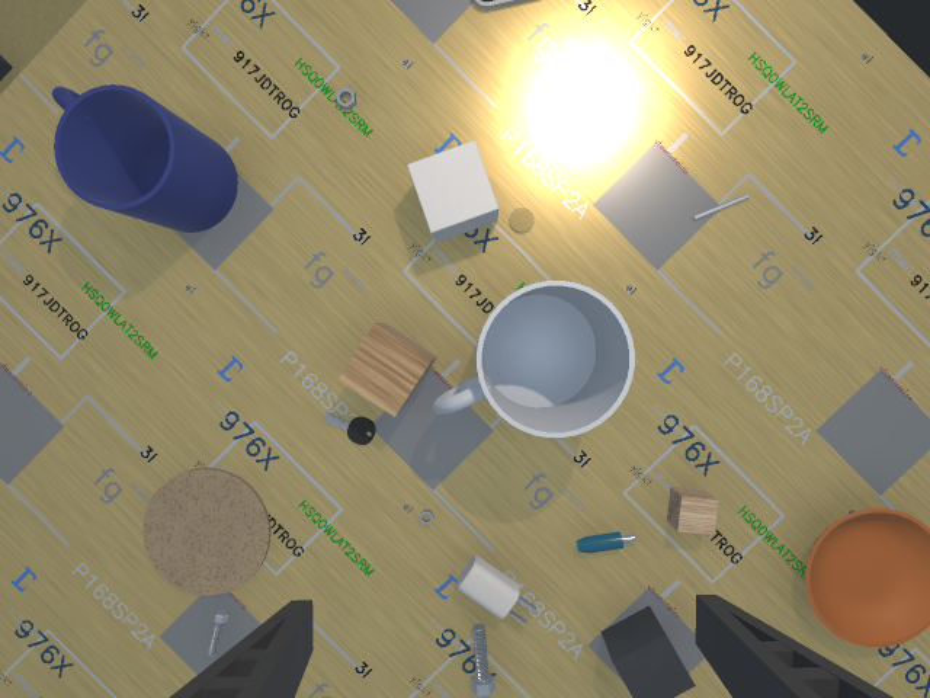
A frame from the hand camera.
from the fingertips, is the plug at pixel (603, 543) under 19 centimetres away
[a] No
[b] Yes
a
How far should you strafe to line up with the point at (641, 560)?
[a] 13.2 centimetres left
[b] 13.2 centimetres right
b
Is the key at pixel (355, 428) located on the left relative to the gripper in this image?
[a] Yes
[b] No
a
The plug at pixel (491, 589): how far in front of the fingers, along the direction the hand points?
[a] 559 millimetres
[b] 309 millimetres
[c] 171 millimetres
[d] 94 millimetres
b
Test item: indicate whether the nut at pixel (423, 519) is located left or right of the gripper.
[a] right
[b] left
b
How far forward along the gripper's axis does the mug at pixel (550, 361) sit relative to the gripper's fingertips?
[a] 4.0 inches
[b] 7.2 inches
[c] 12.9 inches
c
